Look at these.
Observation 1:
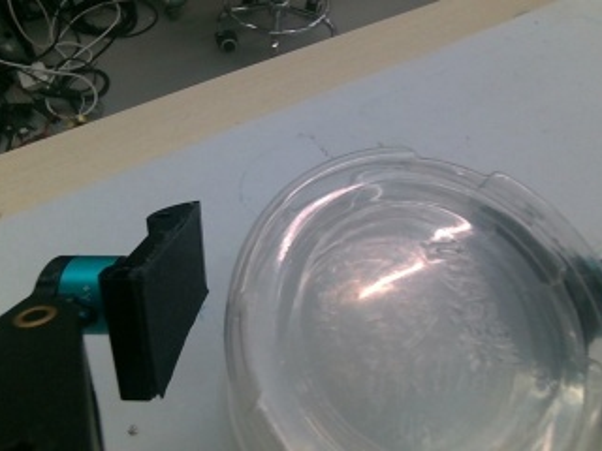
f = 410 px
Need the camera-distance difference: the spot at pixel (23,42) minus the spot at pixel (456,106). 0.781 metres
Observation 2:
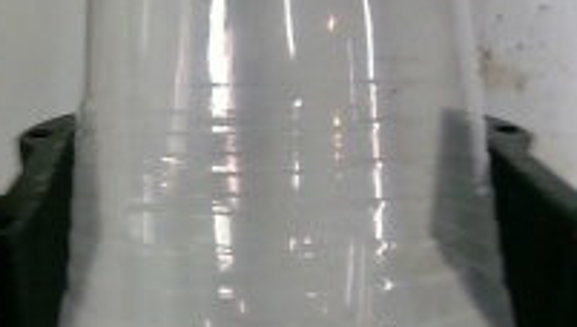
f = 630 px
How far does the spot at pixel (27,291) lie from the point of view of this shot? 0.074 metres
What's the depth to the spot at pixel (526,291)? 0.092 metres
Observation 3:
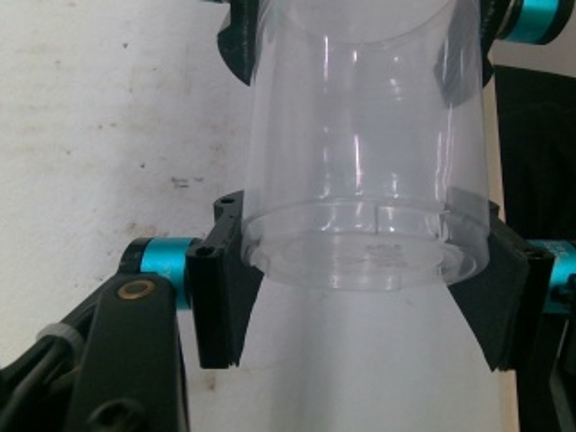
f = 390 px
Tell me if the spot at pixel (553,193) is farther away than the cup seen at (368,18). Yep
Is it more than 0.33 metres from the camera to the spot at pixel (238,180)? Nope
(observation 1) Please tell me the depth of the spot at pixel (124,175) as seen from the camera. 0.272 metres
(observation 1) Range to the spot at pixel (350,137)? 0.304 metres
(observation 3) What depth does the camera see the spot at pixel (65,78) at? 0.213 metres
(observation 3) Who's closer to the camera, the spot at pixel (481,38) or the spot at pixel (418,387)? The spot at pixel (481,38)
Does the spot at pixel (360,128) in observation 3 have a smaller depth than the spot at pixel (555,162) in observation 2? Yep
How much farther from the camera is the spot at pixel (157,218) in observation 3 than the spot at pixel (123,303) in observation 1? 0.125 metres
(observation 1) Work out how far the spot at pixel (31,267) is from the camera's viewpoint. 0.237 metres
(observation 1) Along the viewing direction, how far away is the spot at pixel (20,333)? 0.063 metres
